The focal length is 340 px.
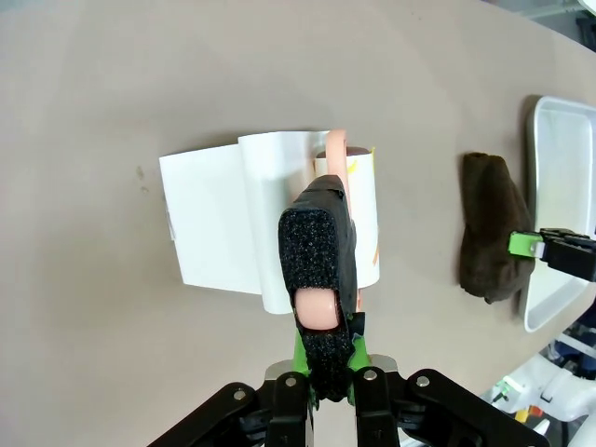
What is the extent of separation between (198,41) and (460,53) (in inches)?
10.93

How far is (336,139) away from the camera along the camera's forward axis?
0.615 ft

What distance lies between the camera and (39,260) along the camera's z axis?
0.217m

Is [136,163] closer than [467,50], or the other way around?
[136,163]

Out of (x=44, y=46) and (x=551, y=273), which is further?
(x=551, y=273)

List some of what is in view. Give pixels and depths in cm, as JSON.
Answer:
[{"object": "table", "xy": [187, 75], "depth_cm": 23.2}]

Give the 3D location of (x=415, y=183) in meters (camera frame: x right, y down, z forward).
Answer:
(0.118, -0.045, 0.323)

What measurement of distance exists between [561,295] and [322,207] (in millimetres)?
654

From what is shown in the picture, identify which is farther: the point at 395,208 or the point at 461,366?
the point at 461,366

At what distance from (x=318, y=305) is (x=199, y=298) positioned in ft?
0.632

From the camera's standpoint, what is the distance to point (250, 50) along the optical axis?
0.243m

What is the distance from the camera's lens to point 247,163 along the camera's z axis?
0.182 m

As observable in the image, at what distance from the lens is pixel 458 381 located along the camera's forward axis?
0.431 metres

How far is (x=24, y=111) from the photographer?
190 millimetres

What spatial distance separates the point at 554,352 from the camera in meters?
1.957

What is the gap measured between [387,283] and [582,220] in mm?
493

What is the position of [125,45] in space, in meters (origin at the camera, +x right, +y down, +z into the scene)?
(-0.132, -0.140, 0.208)

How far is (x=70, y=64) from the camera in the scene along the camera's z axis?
0.641 ft
